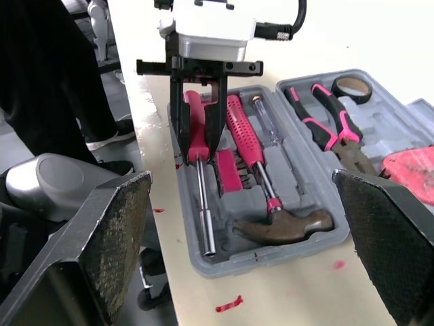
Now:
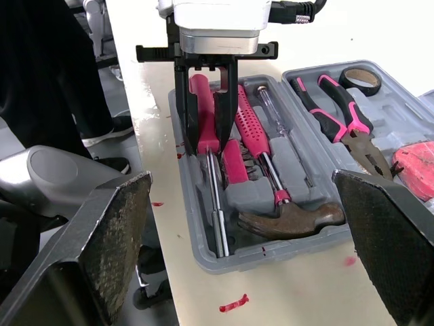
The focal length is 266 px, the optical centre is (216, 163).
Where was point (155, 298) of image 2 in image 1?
[159, 299]
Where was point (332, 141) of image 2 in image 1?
[323, 150]
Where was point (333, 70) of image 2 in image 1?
[326, 79]
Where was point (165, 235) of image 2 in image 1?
[165, 241]
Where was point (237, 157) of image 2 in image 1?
[232, 167]
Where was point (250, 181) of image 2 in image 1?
[244, 190]
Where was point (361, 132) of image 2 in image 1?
[350, 140]
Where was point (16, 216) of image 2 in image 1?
[26, 223]
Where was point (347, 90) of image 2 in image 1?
[339, 99]
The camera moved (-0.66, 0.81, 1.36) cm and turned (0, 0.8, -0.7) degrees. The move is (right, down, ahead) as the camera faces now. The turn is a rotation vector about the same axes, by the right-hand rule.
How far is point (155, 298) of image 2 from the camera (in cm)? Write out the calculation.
Match in image 1: (159, 299)
Lens distortion: small
Without the rotation = (159, 299) rotated by (0, -0.8, 0.7) degrees = (153, 299)
Parallax in x = 153 - 155 = -2 px, too small to triangulate
Depth: about 76.2 cm
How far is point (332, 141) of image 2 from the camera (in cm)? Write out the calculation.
Match in image 1: (323, 150)
Lens distortion: small
Without the rotation = (323, 150) rotated by (0, -0.8, 0.7) degrees = (319, 151)
Parallax in x = 319 - 332 = -13 px
Pixels from centre = 319 - 216 = 103 px
Depth = (focal length * move right - pixels from centre * move ahead) / parallax = (266 * (-0.66) - 103 * 1.36) / (-13) = (-175.56 - 140.08) / (-13) = -315.64 / (-13) = 24.3 cm
